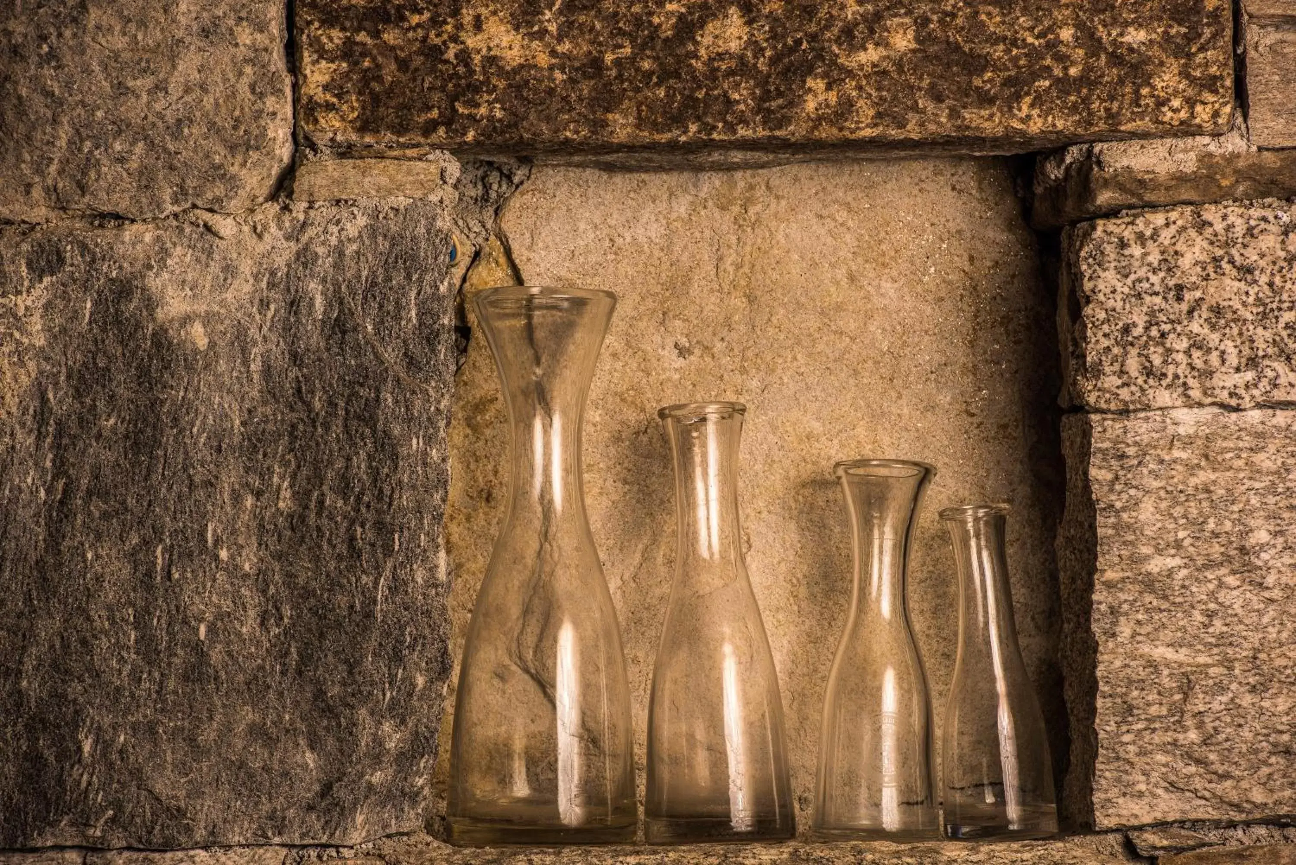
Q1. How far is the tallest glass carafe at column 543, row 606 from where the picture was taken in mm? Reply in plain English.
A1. The camera is 938 mm from the tallest glass carafe at column 543, row 606.

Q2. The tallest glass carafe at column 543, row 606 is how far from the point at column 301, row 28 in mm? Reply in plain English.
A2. Just about 311 mm.

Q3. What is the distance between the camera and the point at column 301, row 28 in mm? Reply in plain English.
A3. Its depth is about 955 mm.

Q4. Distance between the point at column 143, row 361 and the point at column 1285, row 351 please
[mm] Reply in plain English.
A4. 561 mm or so.

